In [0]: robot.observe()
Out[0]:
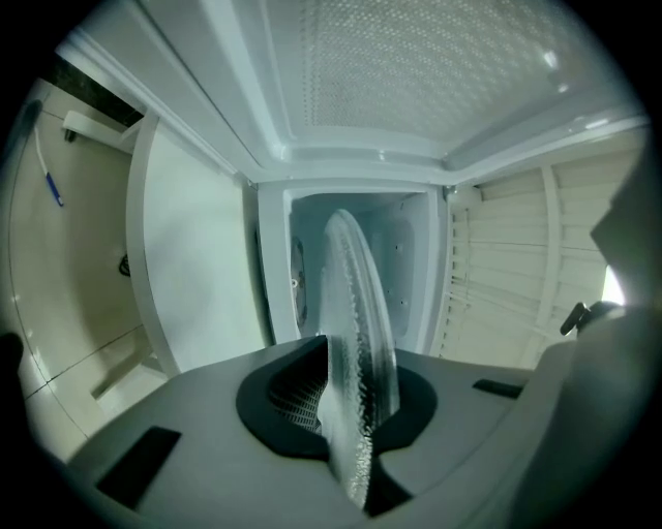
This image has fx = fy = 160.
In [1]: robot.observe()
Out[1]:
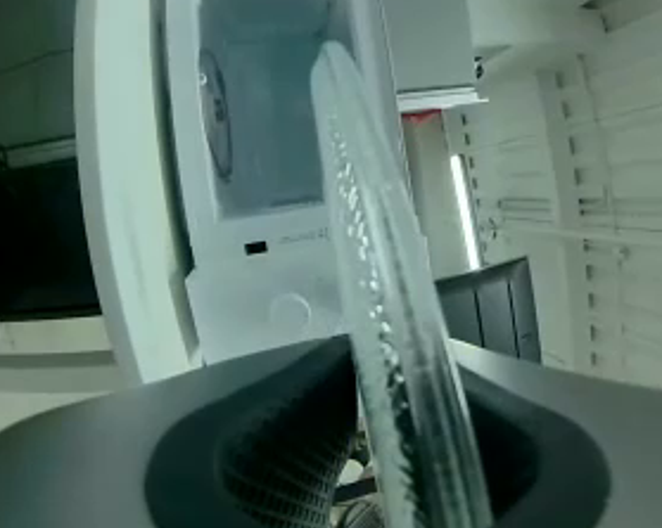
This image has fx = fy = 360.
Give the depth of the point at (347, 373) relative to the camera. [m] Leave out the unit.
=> 0.106
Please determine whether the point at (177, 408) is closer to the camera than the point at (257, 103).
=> yes
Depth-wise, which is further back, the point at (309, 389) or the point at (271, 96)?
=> point at (271, 96)
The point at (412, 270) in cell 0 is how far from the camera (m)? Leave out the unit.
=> 0.216
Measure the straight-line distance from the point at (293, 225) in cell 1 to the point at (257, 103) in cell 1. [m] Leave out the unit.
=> 0.322
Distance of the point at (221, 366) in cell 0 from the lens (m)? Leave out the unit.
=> 0.062
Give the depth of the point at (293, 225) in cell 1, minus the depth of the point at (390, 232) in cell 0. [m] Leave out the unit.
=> 0.096
